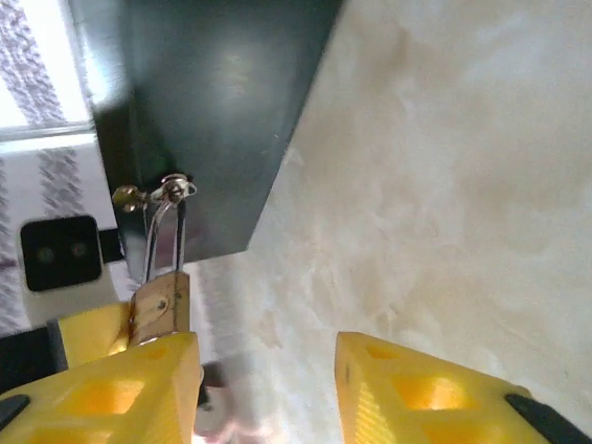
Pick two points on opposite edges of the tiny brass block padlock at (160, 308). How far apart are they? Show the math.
True size: about 2.4 cm
Edges: (131, 308), (188, 308)
Size in the image = 188 - 131 = 57 px
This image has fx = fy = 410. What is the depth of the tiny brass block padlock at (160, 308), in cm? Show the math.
Depth = focal length * true size / size in the image = 410 * 2.4 / 57 = 17.3 cm
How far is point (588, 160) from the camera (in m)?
0.074
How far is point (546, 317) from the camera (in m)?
0.086
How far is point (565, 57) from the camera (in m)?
0.075
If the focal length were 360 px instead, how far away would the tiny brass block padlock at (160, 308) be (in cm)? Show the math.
Depth = focal length * true size / size in the image = 360 * 2.4 / 57 = 15.2 cm
